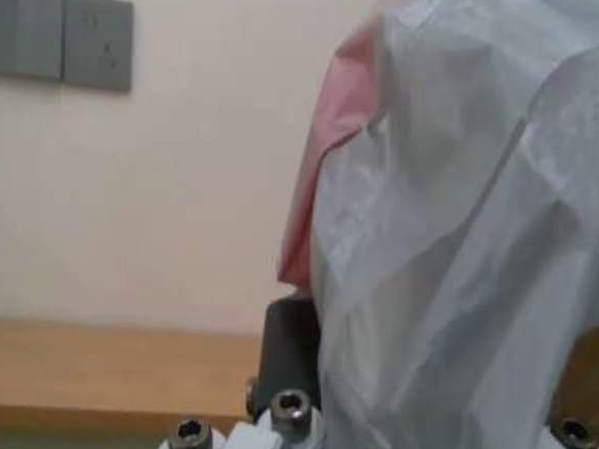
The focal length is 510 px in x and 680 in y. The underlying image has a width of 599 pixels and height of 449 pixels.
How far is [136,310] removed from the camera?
26.75 inches

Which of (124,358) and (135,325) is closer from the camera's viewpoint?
(124,358)

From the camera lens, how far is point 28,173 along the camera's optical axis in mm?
658

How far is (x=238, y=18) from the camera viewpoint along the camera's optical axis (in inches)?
28.06

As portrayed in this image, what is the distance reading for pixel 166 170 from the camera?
0.690 meters

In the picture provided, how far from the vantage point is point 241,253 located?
0.707 m

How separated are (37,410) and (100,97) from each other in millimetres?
413

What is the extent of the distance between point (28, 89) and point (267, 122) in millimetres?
309

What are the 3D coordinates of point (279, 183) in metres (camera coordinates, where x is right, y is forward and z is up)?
(-0.027, 0.719, 0.042)

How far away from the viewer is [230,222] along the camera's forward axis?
705 mm

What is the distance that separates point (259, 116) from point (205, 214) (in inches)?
4.98

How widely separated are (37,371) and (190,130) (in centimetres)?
34.5

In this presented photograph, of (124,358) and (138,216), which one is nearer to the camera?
(124,358)

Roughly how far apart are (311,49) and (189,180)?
0.220 meters

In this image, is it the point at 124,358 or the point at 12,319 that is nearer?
the point at 124,358

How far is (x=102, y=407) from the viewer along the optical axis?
350 mm

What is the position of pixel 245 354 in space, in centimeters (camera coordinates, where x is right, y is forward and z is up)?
(-6.2, 57.7, -11.2)

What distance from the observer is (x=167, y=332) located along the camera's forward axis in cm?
66.1

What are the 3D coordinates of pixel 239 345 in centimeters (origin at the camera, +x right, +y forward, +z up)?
(-7.5, 63.0, -11.3)

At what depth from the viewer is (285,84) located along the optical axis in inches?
28.47

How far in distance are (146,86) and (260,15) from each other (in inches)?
6.76
